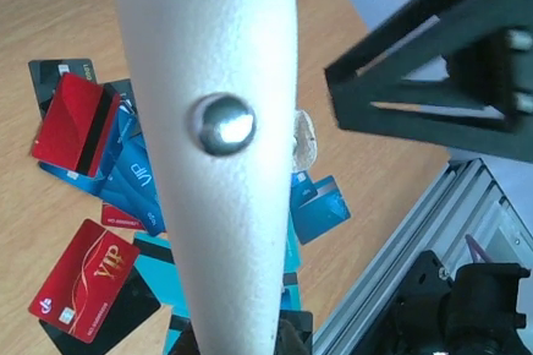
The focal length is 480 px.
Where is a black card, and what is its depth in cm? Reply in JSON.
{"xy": [135, 305], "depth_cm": 39.7}
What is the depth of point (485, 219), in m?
0.69
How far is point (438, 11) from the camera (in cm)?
21.3
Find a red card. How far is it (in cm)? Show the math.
Location: (83, 284)
Edges: (58, 327), (112, 233)
Apparent size = sqrt((112 - 58)^2 + (327 - 233)^2) = 108 px
Physical size ≈ 8.3 cm
Depth = focal length * physical size / apparent size = 480 * 8.3 / 108 = 36.9 cm
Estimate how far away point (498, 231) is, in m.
0.70
